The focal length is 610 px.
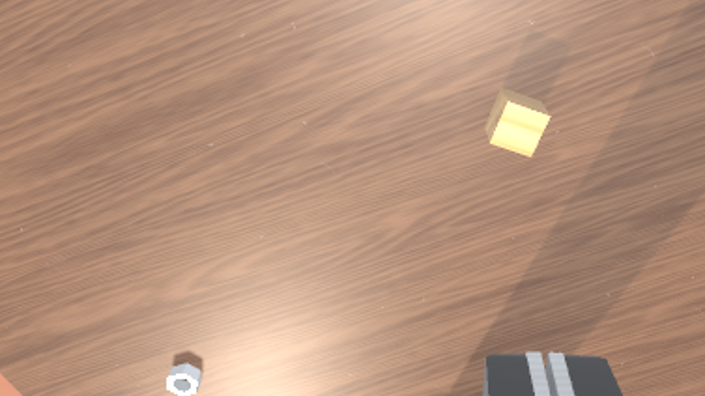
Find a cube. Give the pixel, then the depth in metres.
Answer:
[517, 122], 0.256 metres

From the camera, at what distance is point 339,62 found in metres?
0.272

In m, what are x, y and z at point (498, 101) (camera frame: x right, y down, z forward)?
(0.066, -0.043, 0.268)

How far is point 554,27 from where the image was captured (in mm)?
256

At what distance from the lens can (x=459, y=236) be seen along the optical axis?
30.7 cm

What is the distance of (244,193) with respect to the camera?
1.003 ft

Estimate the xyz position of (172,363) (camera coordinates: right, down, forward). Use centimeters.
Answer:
(-10.1, 9.5, 36.0)

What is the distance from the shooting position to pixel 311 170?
0.297 meters

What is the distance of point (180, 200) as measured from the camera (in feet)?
1.019

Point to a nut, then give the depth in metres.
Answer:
(184, 374), 0.352 metres

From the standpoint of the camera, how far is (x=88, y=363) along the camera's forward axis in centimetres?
36.4

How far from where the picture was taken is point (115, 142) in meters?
0.299
